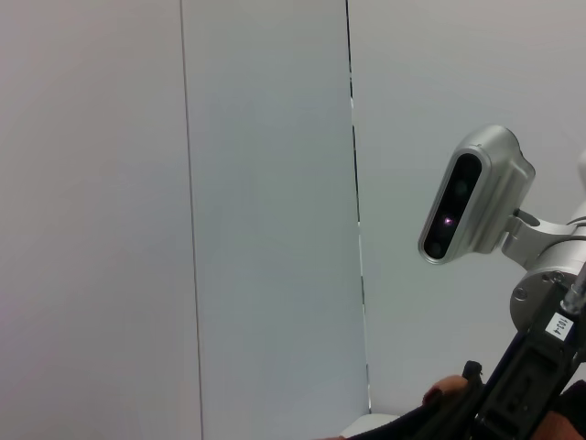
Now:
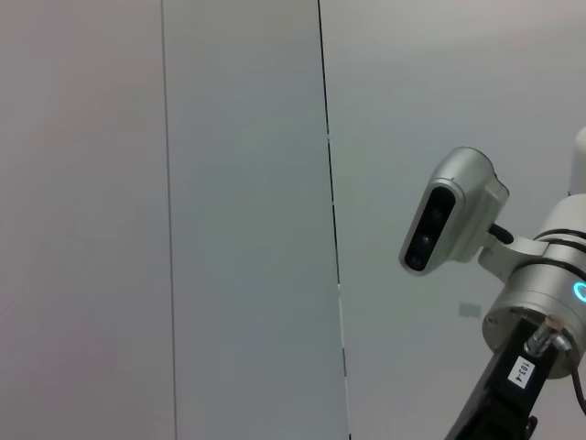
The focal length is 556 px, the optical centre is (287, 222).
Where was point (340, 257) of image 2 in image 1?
[360, 186]
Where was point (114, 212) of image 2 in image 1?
[132, 129]
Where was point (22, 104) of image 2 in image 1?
[34, 13]
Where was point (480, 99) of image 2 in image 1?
[512, 17]
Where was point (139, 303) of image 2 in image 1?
[159, 223]
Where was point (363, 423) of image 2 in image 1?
[380, 349]
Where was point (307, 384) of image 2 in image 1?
[325, 309]
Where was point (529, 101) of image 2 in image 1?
[564, 19]
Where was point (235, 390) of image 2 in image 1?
[255, 312]
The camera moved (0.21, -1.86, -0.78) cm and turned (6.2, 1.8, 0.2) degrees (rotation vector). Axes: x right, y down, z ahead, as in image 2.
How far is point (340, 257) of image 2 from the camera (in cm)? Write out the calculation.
Same point in image 1: (360, 186)
Lens distortion: small
Corrected for the turn = (360, 186) rotated by (-6.2, -1.8, -0.2) degrees = (342, 246)
Disparity in y = 246 - 257 = -11 px
Pixels from centre = 246 - 222 = 24 px
Depth = (focal length × move down - pixels from centre × move ahead) / disparity = (556 × (-1.86) - 24 × (-0.78)) / (-11) = (-1034.16 - (-18.72)) / (-11) = -1015.44 / (-11) = 92.3 cm
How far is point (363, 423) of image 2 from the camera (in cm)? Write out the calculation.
Same point in image 1: (380, 349)
Lens distortion: small
Corrected for the turn = (380, 349) rotated by (-6.2, -1.8, -0.2) degrees = (365, 413)
Disparity in y = 413 - 423 = -10 px
Pixels from centre = 413 - 222 = 191 px
Depth = (focal length × move down - pixels from centre × move ahead) / disparity = (556 × (-1.86) - 191 × (-0.78)) / (-10) = (-1034.16 - (-148.98)) / (-10) = -885.18 / (-10) = 88.5 cm
